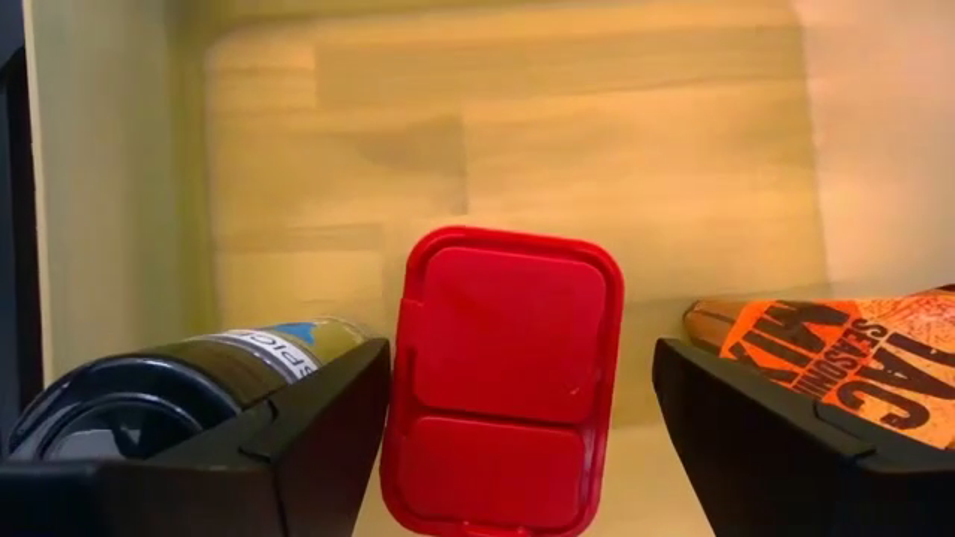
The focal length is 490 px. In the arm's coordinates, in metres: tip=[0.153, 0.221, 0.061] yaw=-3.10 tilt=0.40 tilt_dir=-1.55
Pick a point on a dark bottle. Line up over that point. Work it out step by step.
Dark bottle: pixel (181, 372)
Where the gripper would land: (526, 357)
Offset right in the image ~ -0.061 m
Offset up in the image ~ 0.002 m
Image right, in the arm's axes = (cos(yaw), sin(yaw)) = (cos(-3.10), sin(-3.10)) = (-0.999, -0.042)
Image up, in the arm's axes = (-sin(yaw), cos(yaw)) = (0.042, -0.999)
Move = offset right * image right + offset up * image up = -0.061 * (-0.999, -0.042) + 0.002 * (0.042, -0.999) = (0.061, 0.001) m
Goal = tip + move = (0.153, 0.221) + (0.061, 0.001) = (0.214, 0.222) m
Distance to move = sqrt(0.061**2 + 0.001**2) = 0.061 m
Lined up before moving (within 0.02 m)? 0.061 >= 0.02, so no
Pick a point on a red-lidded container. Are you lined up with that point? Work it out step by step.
Red-lidded container: pixel (505, 379)
Where the gripper would land: (526, 357)
Offset right in the image ~ -0.005 m
Offset up in the image ~ -0.004 m
Image right, in the arm's axes = (cos(yaw), sin(yaw)) = (cos(-3.10), sin(-3.10)) = (-0.999, -0.042)
Image up, in the arm's axes = (-sin(yaw), cos(yaw)) = (0.042, -0.999)
Move = offset right * image right + offset up * image up = -0.005 * (-0.999, -0.042) + (-0.004) * (0.042, -0.999) = (0.005, 0.004) m
Goal = tip + move = (0.153, 0.221) + (0.005, 0.004) = (0.158, 0.225) m
Distance to move = sqrt(0.005**2 + 0.004**2) = 0.006 m
Lined up (within 0.02 m)? 0.006 < 0.02, so yes
